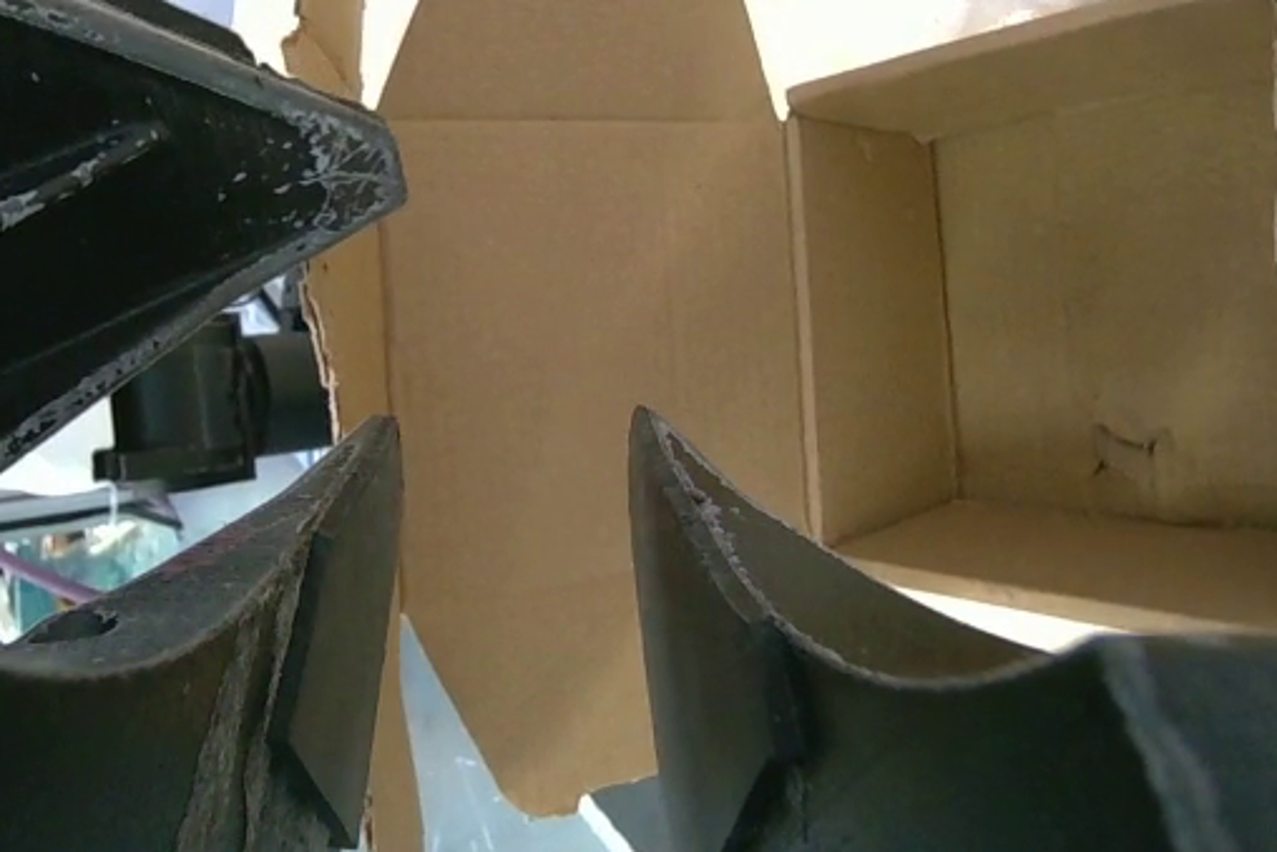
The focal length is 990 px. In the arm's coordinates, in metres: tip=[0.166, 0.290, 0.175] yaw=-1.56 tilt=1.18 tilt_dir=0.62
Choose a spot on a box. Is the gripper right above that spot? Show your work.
Box: pixel (996, 315)
Spot straight below the gripper: (515, 433)
Gap right in the picture ≈ -0.012 m (measured in the arm's xy plane; from this camera angle, the point appears right of the landing spot)
Gap up in the picture ≈ 0.015 m
Picture right, in the arm's axes = (cos(yaw), sin(yaw)) = (cos(-1.56), sin(-1.56)) = (0.011, -1.000)
Picture up, in the arm's axes = (-sin(yaw), cos(yaw)) = (1.000, 0.011)
Move = gap right * picture right + gap up * picture up = -0.012 * (0.011, -1.000) + 0.015 * (1.000, 0.011) = (0.015, 0.012) m
Target = tip + move = (0.166, 0.290) + (0.015, 0.012) = (0.181, 0.302) m
Distance to move = sqrt(0.015^2 + 0.012^2) = 0.019 m
Lined up (within 0.02 m)? 0.019 < 0.02, so yes
